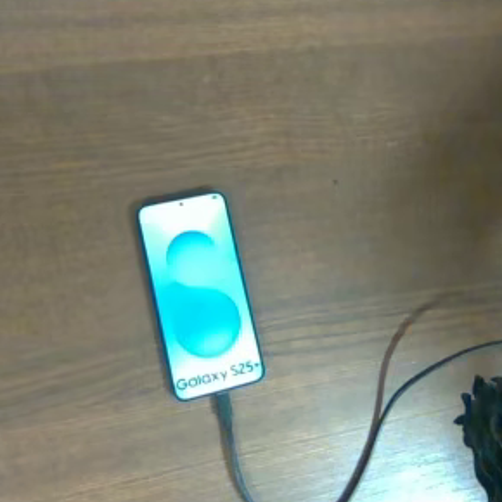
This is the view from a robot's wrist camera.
The longest measurement of the phone is around 0.159m.
Side to side, the width of the phone is about 0.075m.
